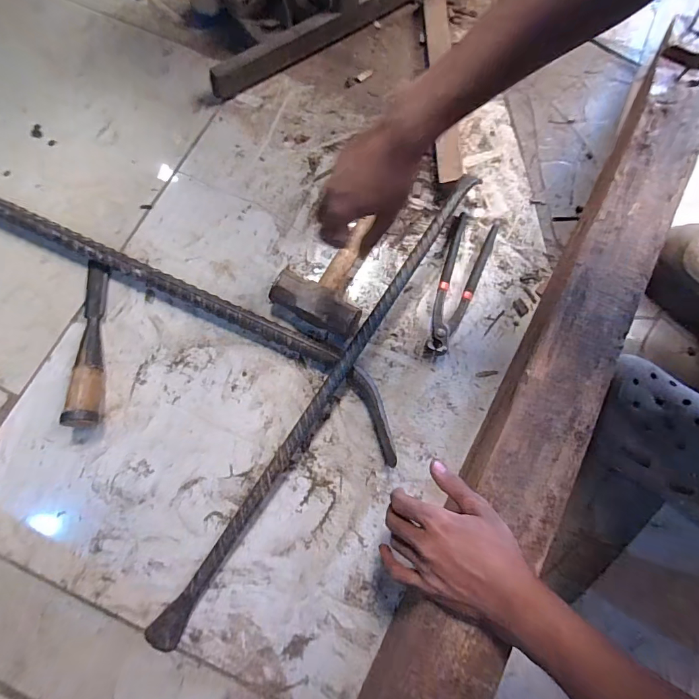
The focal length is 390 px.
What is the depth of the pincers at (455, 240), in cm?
55.7
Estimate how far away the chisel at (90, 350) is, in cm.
50.3
